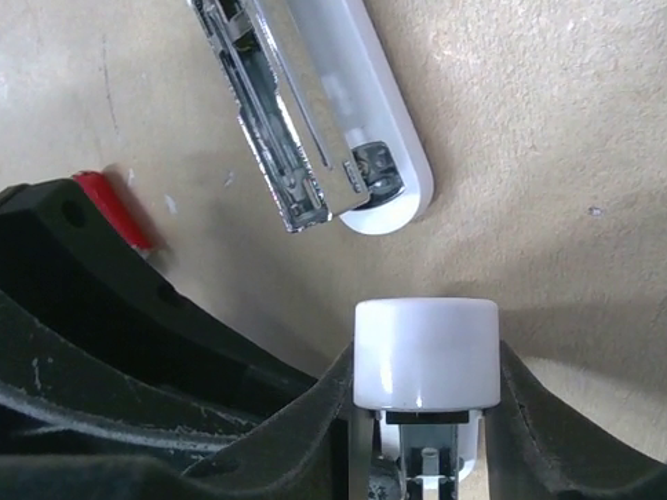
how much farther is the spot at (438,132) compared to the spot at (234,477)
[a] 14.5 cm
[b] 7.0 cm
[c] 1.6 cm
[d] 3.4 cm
b
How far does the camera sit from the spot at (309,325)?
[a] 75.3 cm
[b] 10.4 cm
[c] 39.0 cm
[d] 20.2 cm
d
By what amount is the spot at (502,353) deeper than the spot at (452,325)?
2.4 cm
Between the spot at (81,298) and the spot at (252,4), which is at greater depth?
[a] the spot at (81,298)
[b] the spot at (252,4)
a
